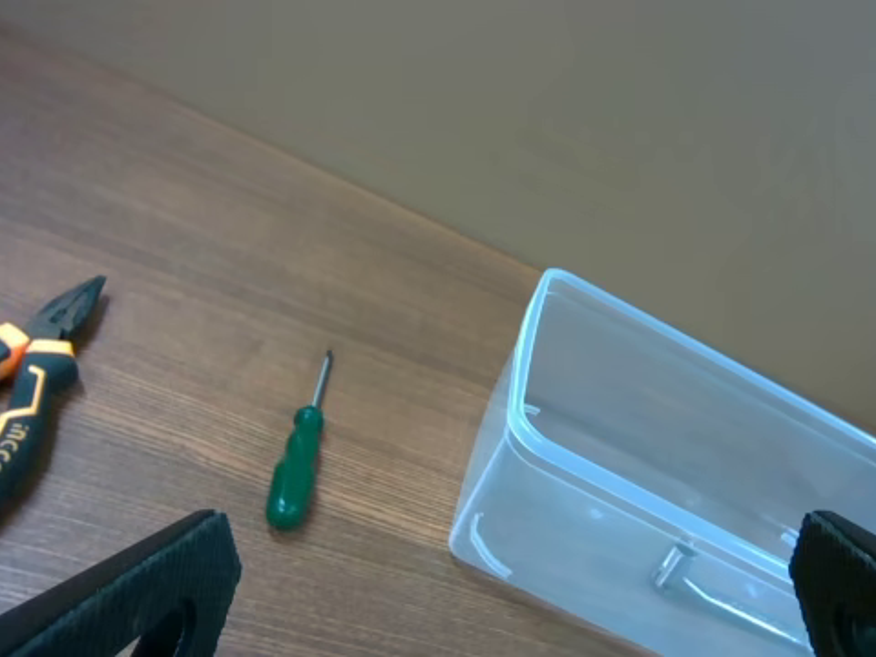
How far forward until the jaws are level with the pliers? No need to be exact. 6 in along the approach axis.
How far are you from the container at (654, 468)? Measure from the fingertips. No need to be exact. 14 in from the fingertips.
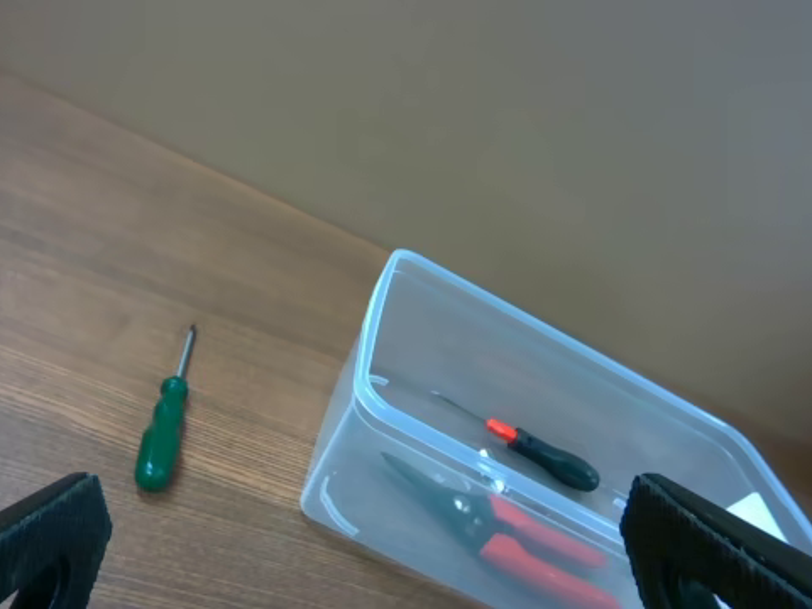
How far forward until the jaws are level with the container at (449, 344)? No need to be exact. 11 in along the approach axis.
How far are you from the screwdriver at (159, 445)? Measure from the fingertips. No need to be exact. 8 in from the fingertips.
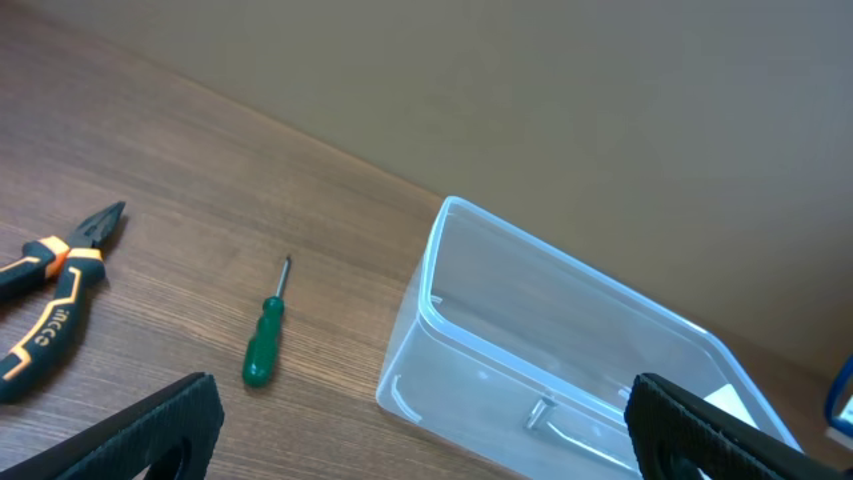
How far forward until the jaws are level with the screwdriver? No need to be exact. 6 in along the approach axis.
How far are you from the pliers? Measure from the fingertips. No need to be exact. 11 in from the fingertips.
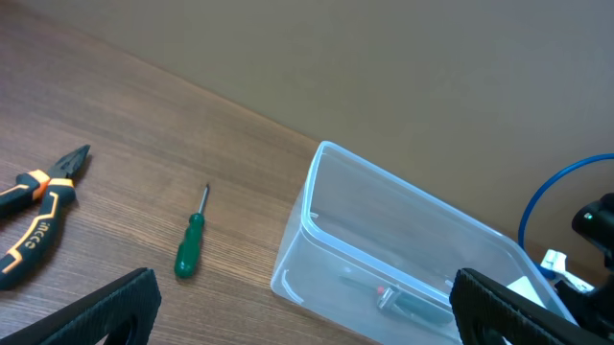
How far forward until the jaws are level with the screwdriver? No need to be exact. 6 in along the approach axis.
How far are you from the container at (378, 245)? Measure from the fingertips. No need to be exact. 14 in from the fingertips.
